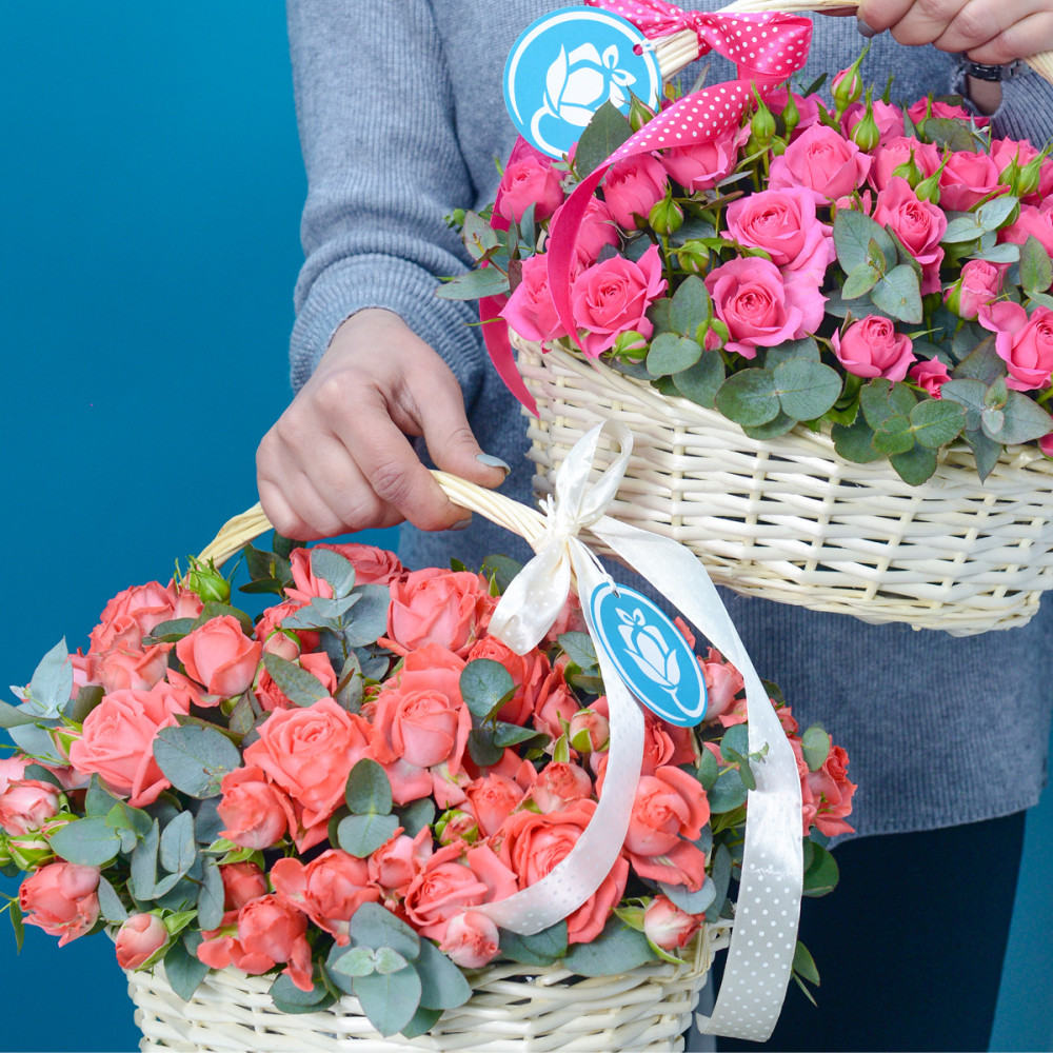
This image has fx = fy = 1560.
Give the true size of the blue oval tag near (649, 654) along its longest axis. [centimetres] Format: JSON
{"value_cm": 7.4}
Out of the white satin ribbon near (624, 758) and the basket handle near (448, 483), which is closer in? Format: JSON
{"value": "white satin ribbon"}
